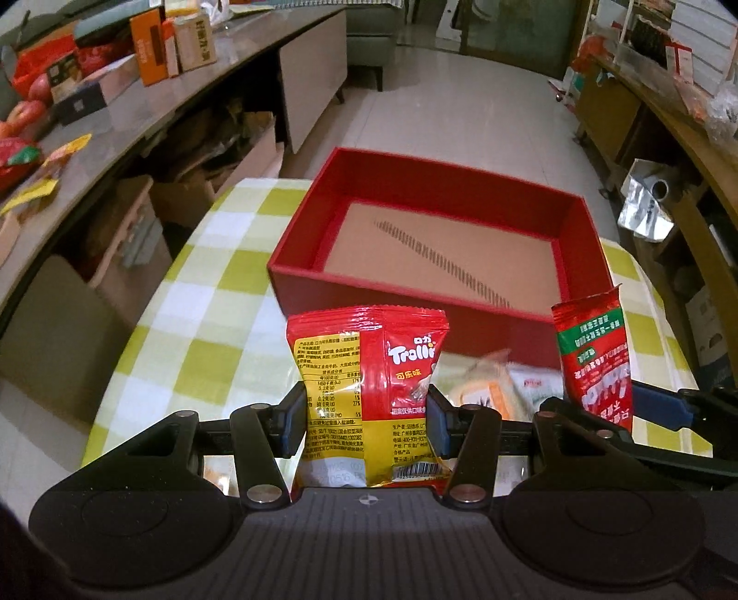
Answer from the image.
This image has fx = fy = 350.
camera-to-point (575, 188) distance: 87.6 centimetres
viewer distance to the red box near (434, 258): 34.0 centimetres
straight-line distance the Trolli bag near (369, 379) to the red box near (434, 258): 22.8 centimetres
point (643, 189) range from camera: 59.0 centimetres
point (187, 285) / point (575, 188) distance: 105.5 centimetres
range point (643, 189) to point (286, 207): 79.8 centimetres
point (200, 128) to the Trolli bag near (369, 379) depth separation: 38.5 centimetres
